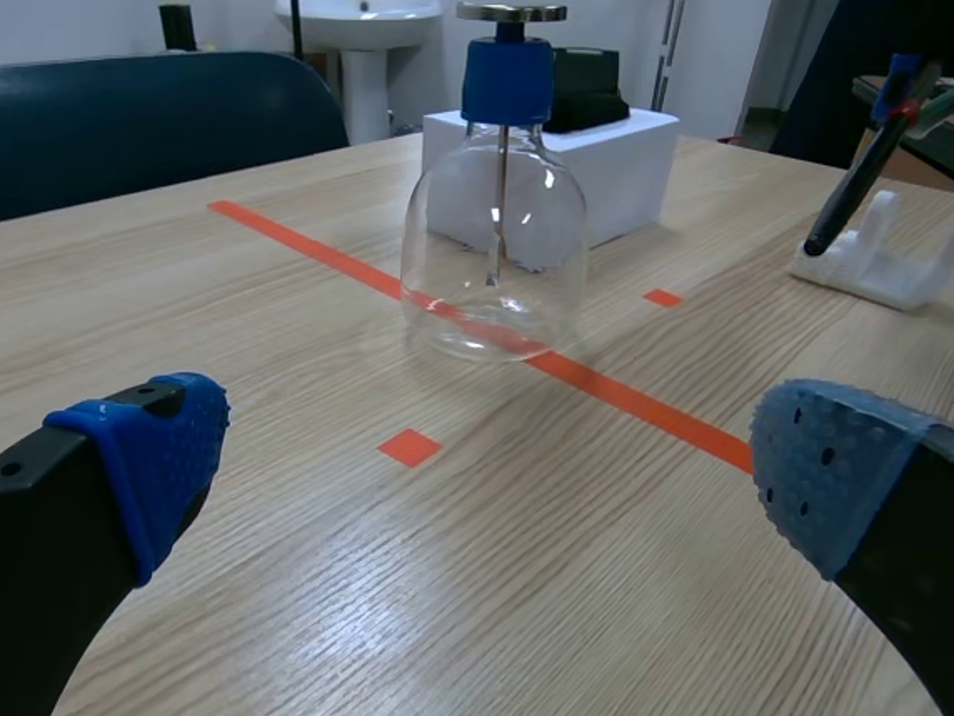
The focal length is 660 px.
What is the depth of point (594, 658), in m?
0.196
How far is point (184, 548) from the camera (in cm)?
22.6
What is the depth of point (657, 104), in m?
2.557
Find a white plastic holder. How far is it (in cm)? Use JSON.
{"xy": [856, 266], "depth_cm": 41.0}
